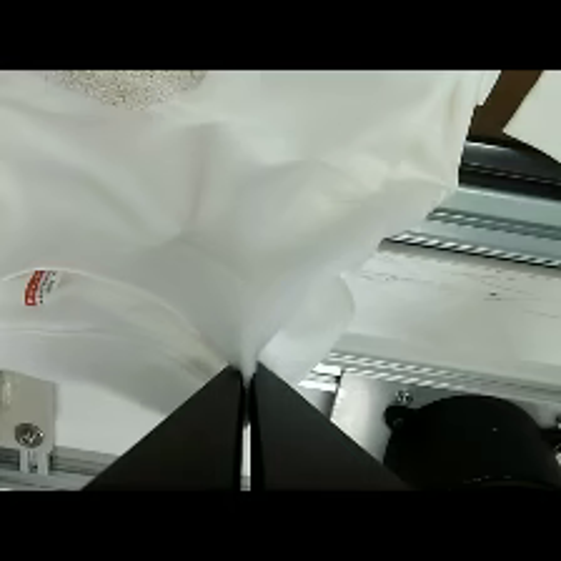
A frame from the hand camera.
depth to the spot at (389, 429) = 396 millimetres
depth to the spot at (474, 219) = 331 millimetres
depth to the spot at (437, 244) = 339 millimetres
depth to the spot at (469, 374) = 376 millimetres
